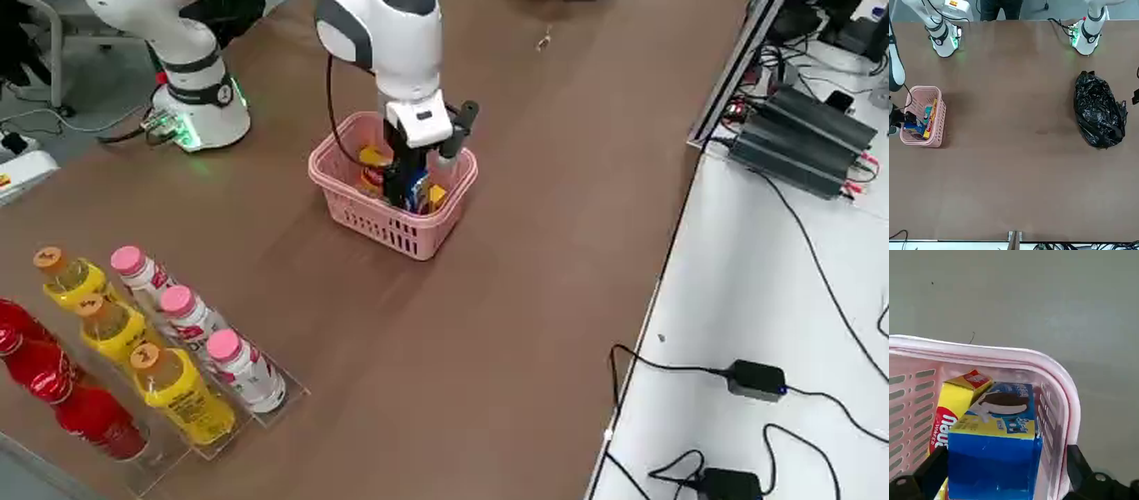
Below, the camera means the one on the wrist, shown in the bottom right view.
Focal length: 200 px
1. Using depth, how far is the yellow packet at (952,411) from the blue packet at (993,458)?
It comes to 4.1 in.
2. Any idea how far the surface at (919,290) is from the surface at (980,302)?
I'd say 3.6 in.
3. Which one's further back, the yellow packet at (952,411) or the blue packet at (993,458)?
That would be the yellow packet.
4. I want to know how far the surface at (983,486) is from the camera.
Somewhere near 5.5 in.
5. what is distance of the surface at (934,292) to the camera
It's roughly 11.7 in from the lens.
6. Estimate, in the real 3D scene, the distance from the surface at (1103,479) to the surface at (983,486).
It's about 3.3 in.
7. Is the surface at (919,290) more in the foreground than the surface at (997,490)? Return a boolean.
False
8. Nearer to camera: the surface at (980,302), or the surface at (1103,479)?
The surface at (1103,479) sits closer.
